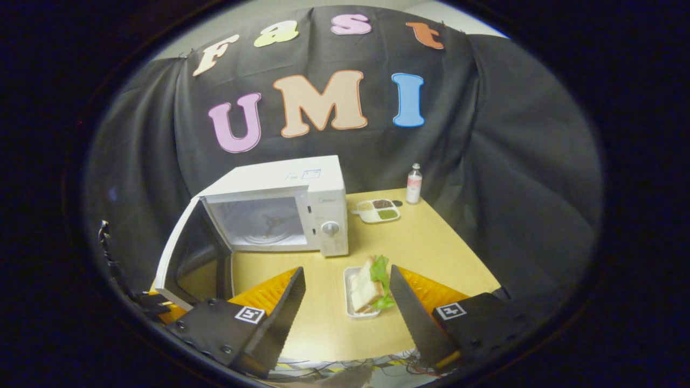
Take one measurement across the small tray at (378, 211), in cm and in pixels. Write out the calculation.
Physical size ~ 17.2 cm
Opposite edges: (354, 214), (397, 208)
Size in the image = sqrt((397 - 354)**2 + (214 - 208)**2) = 43 px
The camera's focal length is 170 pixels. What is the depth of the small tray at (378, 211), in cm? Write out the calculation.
Depth = focal length * physical size / size in the image = 170 * 17.2 / 43 = 68.0 cm
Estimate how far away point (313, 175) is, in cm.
44.0
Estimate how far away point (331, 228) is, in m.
0.403
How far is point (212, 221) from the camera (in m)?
0.404
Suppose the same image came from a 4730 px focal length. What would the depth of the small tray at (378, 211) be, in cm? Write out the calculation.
Depth = focal length * physical size / size in the image = 4730 * 17.2 / 43 = 1892.0 cm
